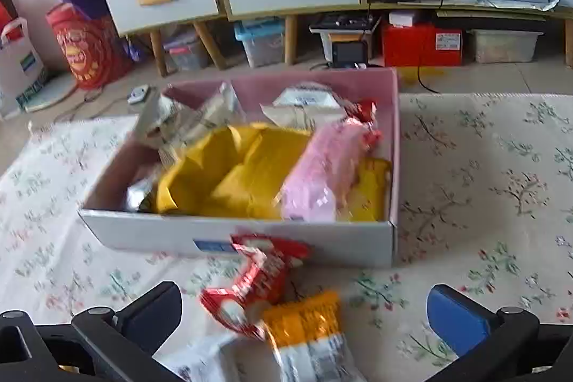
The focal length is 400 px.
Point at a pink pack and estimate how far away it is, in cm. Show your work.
Location: (323, 170)
Edges: (299, 157), (353, 184)
Span in the image = sqrt((353 - 299)^2 + (184 - 157)^2) = 60 px
Physical span ≈ 4.2 cm
Distance = focal length * physical span / span in the image = 400 * 4.2 / 60 = 28.0 cm
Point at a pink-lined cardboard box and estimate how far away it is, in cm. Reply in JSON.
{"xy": [356, 243], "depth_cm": 25.1}
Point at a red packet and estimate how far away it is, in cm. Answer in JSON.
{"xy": [261, 277], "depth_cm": 24.3}
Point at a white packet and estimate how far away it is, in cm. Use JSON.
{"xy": [205, 363], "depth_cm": 21.7}
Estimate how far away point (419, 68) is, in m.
1.07
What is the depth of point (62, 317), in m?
0.28
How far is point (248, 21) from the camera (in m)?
1.13
